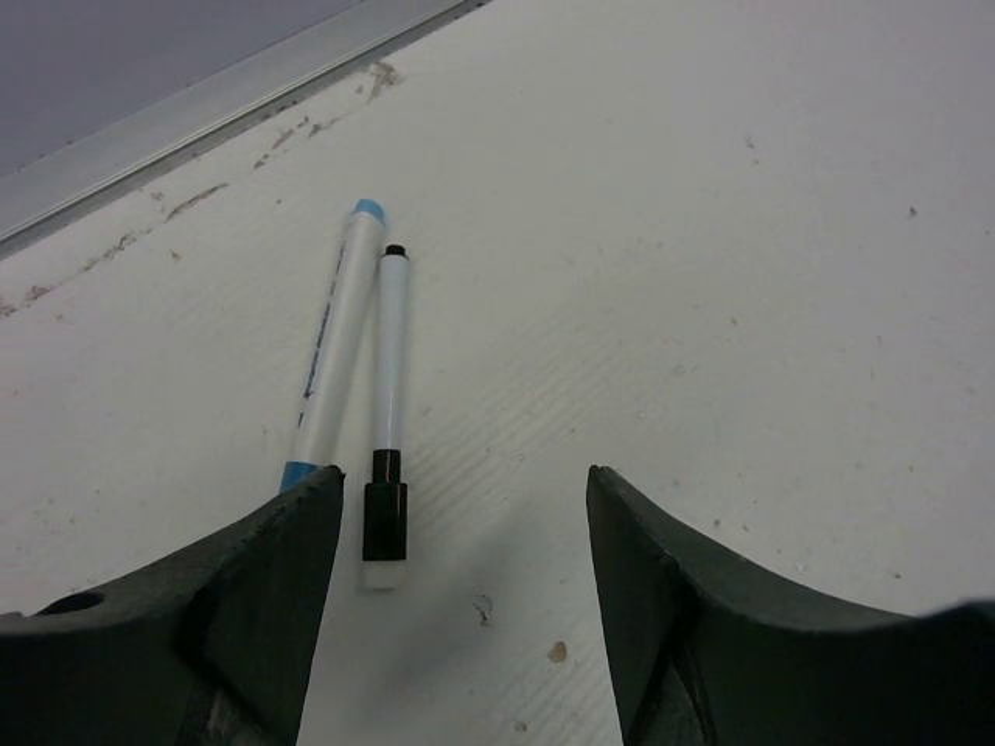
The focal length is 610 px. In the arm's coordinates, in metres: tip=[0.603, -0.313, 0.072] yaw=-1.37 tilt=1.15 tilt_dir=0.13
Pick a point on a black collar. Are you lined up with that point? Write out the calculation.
Black collar: pixel (386, 467)
Where the gripper would land if lowered vertically: (454, 498)
Error right in the picture: about -0.022 m
Error up in the picture: about 0.009 m
Picture right, in the arm's axes = (cos(yaw), sin(yaw)) = (cos(-1.37), sin(-1.37)) = (0.199, -0.980)
Picture up, in the arm's axes = (-sin(yaw), cos(yaw)) = (0.980, 0.199)
Move = error right * picture right + error up * picture up = -0.022 * (0.199, -0.980) + 0.009 * (0.980, 0.199) = (0.004, 0.023) m
Goal = tip + move = (0.603, -0.313) + (0.004, 0.023) = (0.607, -0.290) m
Length of the move = sqrt(0.004^2 + 0.023^2) = 0.023 m
Lined up (within 0.02 m)? 0.023 >= 0.02, so no
